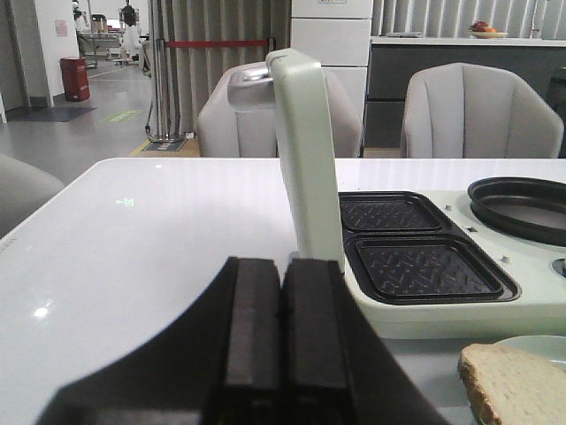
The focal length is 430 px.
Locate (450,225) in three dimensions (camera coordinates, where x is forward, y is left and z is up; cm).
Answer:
(47.9, -18.3, -3.6)

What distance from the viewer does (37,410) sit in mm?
321

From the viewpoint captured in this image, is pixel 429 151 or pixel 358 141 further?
pixel 429 151

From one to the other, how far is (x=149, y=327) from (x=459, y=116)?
1240 mm

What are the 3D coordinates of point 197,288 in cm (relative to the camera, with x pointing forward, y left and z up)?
(47.0, 9.3, -10.3)

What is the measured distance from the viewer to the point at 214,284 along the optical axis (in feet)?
0.330

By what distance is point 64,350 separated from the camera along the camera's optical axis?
38.0cm

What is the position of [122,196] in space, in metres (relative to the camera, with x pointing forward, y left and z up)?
(0.714, 0.264, -0.005)

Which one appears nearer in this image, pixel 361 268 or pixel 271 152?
pixel 361 268

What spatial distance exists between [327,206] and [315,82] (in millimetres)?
86

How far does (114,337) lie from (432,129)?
117.8cm

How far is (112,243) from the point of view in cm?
56.2

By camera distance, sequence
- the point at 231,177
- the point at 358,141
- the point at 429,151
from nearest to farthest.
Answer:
the point at 231,177
the point at 358,141
the point at 429,151

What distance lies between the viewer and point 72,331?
15.87 inches

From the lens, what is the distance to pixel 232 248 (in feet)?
1.811

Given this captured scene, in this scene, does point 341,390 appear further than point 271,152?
No

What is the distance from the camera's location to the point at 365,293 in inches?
14.02

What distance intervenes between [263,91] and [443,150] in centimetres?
116.8

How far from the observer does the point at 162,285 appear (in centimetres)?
47.4

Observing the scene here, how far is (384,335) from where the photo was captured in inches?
13.80

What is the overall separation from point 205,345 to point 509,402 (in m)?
0.281

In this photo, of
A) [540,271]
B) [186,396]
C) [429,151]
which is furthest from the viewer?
[429,151]

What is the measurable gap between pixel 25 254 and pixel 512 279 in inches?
21.15
